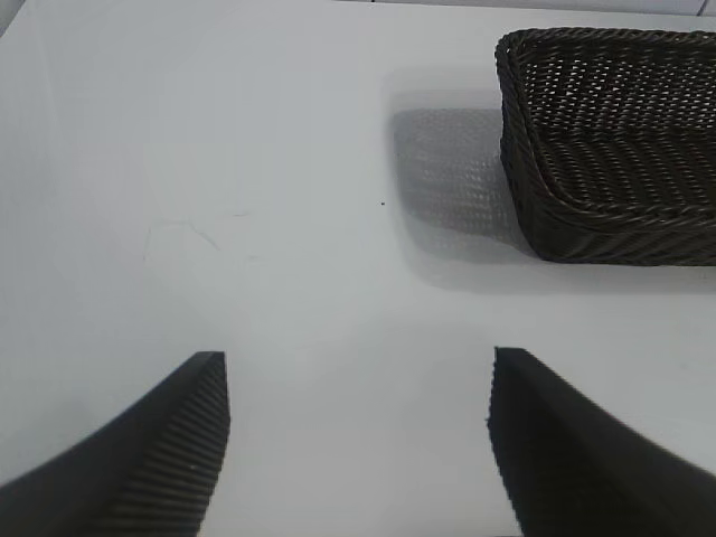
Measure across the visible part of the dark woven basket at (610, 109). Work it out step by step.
Real size: about 18.6 cm
Edge pixels: (605, 29), (605, 262)
Size in the image = 262 - 29 = 233 px
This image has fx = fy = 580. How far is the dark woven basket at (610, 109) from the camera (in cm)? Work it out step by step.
Depth = focal length * real size / size in the image = 580 * 18.6 / 233 = 46.3 cm
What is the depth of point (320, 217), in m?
0.46
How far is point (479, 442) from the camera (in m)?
0.36
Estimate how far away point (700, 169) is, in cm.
50.2
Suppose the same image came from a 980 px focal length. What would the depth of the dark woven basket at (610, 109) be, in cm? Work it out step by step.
Depth = focal length * real size / size in the image = 980 * 18.6 / 233 = 78.2 cm
